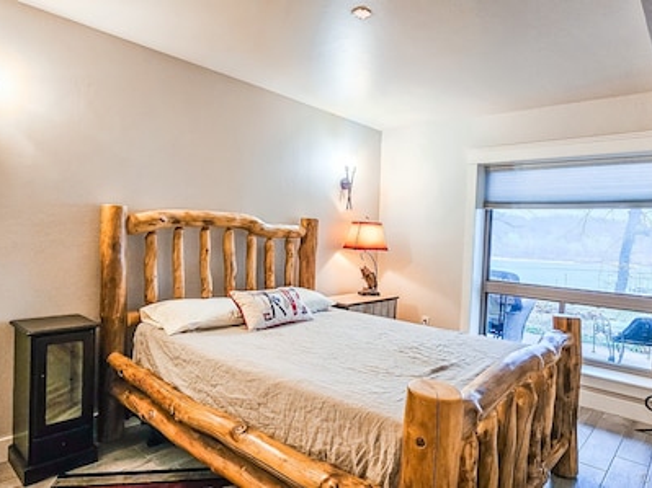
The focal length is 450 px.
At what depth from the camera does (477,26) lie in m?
2.30

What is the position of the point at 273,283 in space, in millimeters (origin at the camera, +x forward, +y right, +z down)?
(3588, -413, 312)

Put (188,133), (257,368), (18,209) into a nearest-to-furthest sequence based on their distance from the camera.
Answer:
(257,368), (18,209), (188,133)

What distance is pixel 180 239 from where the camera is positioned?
117 inches

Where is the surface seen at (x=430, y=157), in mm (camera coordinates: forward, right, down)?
(4245, 990, -817)

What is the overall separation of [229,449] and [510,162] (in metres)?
3.14

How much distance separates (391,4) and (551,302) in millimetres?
2814

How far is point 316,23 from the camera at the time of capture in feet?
7.67

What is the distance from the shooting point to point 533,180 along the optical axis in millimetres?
3780

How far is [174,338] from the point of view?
2.45 metres

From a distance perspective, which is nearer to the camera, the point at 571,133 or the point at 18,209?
the point at 18,209

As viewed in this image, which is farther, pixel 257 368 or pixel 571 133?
pixel 571 133

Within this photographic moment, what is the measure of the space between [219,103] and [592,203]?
291 centimetres

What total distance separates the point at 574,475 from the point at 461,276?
1.87 m

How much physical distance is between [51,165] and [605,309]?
3.96m

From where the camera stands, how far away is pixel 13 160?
2374 millimetres

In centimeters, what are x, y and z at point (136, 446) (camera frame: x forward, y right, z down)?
(266, -111, 119)

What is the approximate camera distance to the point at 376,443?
149cm

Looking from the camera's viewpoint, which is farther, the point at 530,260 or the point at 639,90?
the point at 530,260

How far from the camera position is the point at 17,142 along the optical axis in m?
2.38

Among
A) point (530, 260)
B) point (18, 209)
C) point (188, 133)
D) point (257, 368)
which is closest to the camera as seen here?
point (257, 368)

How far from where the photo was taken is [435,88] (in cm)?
327

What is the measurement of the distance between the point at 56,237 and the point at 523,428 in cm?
254
